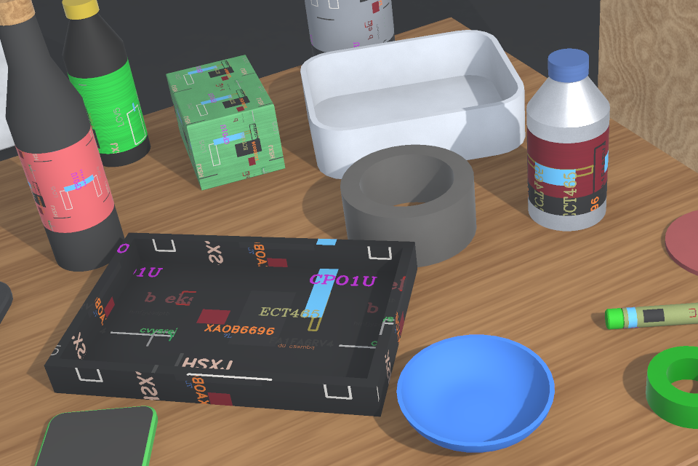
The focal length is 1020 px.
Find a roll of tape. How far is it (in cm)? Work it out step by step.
Position in the image: (411, 183)
Endpoints: (343, 209), (475, 202)
Size in the image = √((475 − 343)² + (209 − 202)²) = 132 px
Physical size ≈ 10.4 cm
Distance = focal length × physical size ÷ size in the image = 1020 × 10.4 ÷ 132 = 80.4 cm
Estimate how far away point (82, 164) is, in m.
0.799
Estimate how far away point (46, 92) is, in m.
0.764
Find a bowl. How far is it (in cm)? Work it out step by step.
Position in the image: (475, 392)
Endpoints: (397, 393), (554, 393)
Size in the image = 554 − 397 = 157 px
Physical size ≈ 9.9 cm
Distance = focal length × physical size ÷ size in the image = 1020 × 9.9 ÷ 157 = 64.3 cm
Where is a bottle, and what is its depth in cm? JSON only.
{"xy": [104, 84], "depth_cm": 93.2}
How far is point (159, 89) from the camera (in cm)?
253.5
